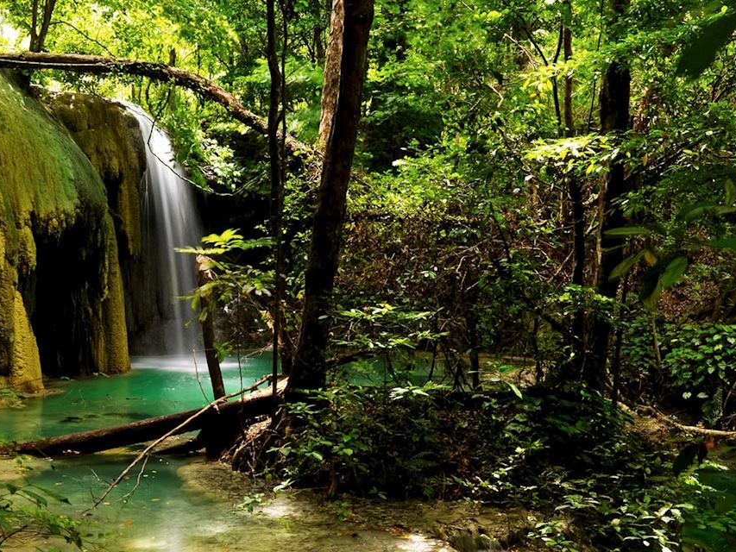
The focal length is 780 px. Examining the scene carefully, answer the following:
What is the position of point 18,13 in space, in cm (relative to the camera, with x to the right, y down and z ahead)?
(-600, -450, 1323)

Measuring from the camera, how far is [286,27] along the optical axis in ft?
18.0

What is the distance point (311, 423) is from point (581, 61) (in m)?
3.04

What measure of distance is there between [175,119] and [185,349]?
619 centimetres

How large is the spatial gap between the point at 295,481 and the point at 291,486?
0.15 ft

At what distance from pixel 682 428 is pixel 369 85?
7.33 metres

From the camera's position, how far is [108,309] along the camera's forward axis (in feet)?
37.7

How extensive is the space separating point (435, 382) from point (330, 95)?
2.25 meters

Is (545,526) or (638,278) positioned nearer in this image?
(545,526)

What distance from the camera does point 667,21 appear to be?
503 centimetres

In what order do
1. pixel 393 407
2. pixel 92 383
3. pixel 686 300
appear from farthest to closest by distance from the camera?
pixel 92 383
pixel 686 300
pixel 393 407

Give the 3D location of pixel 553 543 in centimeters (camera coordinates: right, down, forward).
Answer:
(94, 137, 405)

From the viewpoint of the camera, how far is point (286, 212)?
6183 mm

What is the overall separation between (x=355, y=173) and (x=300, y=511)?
295 cm

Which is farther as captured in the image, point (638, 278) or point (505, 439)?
point (638, 278)

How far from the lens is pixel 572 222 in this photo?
6113mm

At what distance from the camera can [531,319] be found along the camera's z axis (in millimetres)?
6113

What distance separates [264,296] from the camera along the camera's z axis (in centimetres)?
721

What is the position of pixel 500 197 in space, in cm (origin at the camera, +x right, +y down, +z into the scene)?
(93, -55, 557)

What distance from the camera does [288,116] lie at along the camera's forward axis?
1291 cm

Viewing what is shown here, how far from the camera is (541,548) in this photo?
4197 millimetres

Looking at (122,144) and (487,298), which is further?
(122,144)

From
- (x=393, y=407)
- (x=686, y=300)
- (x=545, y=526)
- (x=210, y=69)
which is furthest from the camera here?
(x=210, y=69)
